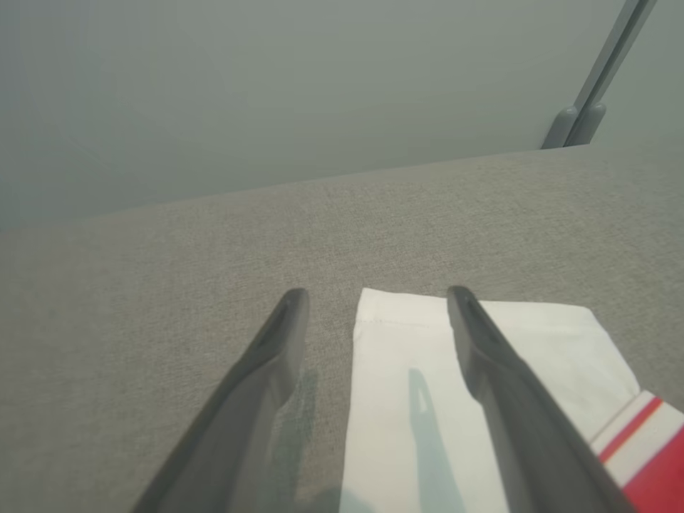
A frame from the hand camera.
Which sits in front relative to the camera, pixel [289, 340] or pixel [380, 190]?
Pretty sure it's pixel [289, 340].

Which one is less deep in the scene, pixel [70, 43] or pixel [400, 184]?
Pretty sure it's pixel [400, 184].

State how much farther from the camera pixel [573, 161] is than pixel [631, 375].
0.138 metres, approximately.

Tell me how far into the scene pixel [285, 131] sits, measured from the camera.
That's 0.456 metres.

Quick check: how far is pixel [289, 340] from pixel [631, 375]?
Around 0.171 metres, point to point.

